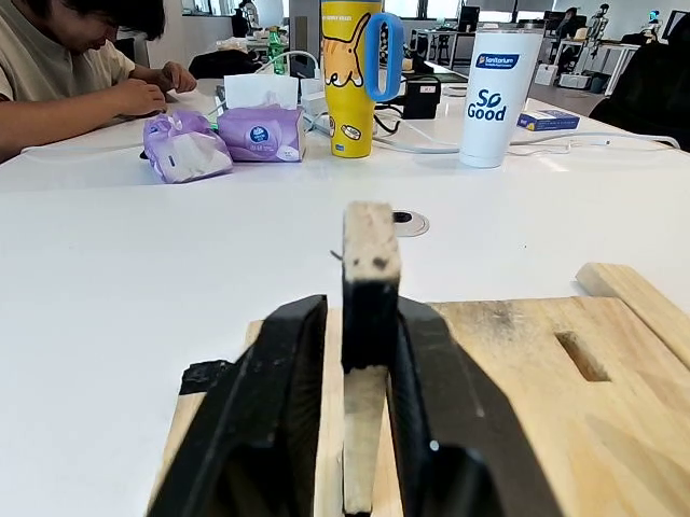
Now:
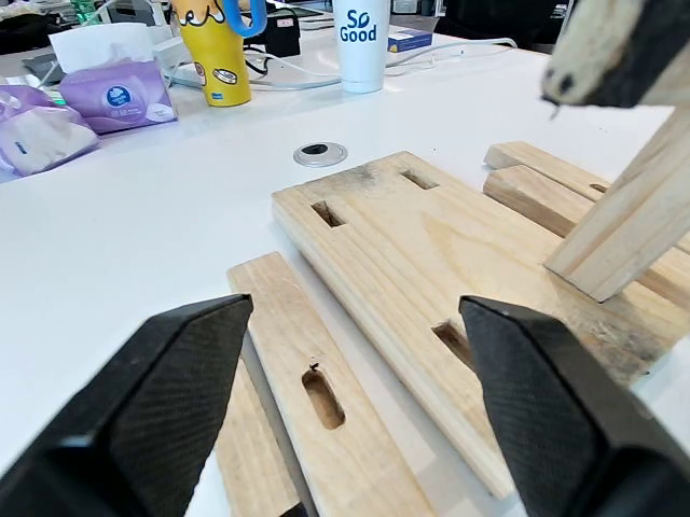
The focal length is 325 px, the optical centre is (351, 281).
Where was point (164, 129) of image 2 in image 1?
[287, 168]
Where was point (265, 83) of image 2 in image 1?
[388, 142]
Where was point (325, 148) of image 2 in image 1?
[409, 217]
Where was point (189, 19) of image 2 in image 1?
[332, 80]
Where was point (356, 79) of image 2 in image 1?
[473, 153]
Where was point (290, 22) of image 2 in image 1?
[432, 89]
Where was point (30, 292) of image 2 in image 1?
[117, 282]
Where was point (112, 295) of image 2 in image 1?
[167, 307]
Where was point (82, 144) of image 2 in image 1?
[218, 167]
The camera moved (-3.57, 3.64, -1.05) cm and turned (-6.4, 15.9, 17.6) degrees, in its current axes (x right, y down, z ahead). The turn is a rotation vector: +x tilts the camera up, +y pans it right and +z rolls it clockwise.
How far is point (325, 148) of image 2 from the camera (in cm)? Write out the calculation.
In image 1: (409, 217)
Lens distortion: small
Corrected for the turn = (409, 217) rotated by (6.4, -15.9, -17.6) degrees = (291, 178)
Shift in x = 291 − 325 = -34 px
Pixels from centre = 291 − 351 = -60 px
Depth = (focal length × move right − pixels from centre × move ahead) ÷ shift = (325 × (-3.57) − (-60) × (-1.05)) ÷ (-34) = (-1160.25 − 63) ÷ (-34) = -1223.25 ÷ (-34) = 36.0 cm
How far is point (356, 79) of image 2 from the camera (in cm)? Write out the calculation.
In image 1: (473, 153)
Lens distortion: small
Corrected for the turn = (473, 153) rotated by (6.4, -15.9, -17.6) degrees = (333, 98)
Shift in x = 333 − 356 = -23 px
Pixels from centre = 333 − 351 = -18 px
Depth = (focal length × move right − pixels from centre × move ahead) ÷ shift = (325 × (-3.57) − (-18) × (-1.05)) ÷ (-23) = (-1160.25 − 18.9) ÷ (-23) = -1179.15 ÷ (-23) = 51.3 cm
